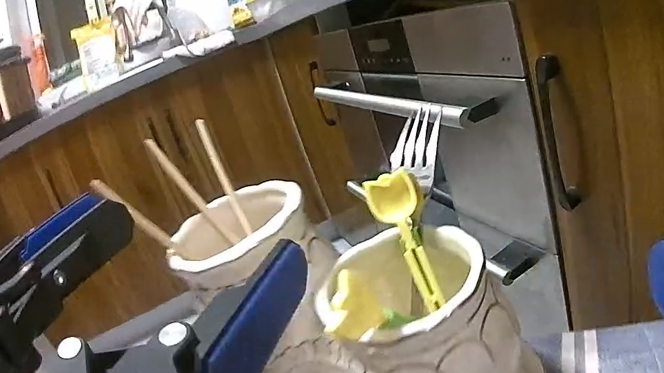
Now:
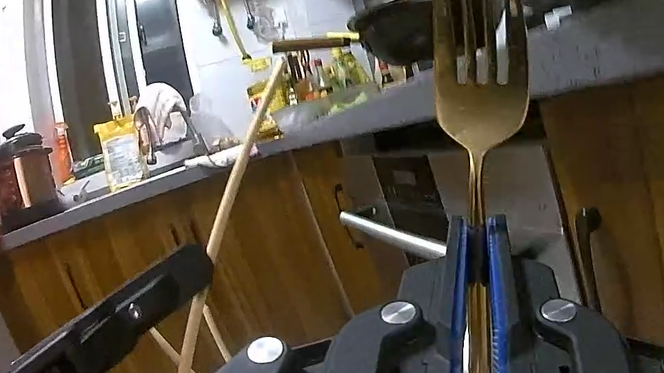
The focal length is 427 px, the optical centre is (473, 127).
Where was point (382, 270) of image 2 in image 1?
[353, 143]
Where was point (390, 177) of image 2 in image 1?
[364, 47]
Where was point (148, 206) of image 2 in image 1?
[126, 101]
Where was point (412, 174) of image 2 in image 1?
[386, 41]
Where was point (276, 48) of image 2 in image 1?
out of view
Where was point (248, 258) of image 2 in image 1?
[223, 146]
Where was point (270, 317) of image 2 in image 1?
hidden
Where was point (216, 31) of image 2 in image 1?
out of view
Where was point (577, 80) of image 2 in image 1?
out of view
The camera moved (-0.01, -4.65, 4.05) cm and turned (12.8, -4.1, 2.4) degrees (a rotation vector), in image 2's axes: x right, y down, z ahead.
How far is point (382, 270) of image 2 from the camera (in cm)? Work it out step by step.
In image 1: (353, 143)
Lens distortion: too large to triangulate
Estimated depth ~ 82.2 cm
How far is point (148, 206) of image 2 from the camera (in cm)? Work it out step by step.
In image 1: (126, 101)
Lens distortion: too large to triangulate
Estimated depth ~ 93.8 cm
